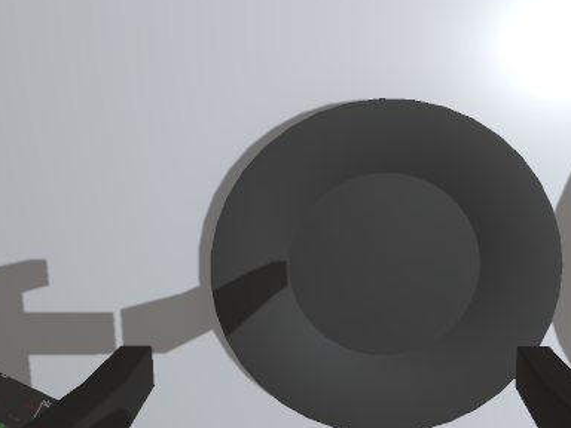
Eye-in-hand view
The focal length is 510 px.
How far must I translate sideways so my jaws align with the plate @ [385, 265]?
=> Right 2.5 cm.
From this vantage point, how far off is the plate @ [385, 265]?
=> 25.9 cm.
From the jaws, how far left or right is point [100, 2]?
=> Left 11.3 cm.
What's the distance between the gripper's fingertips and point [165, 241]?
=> 15.7 cm.
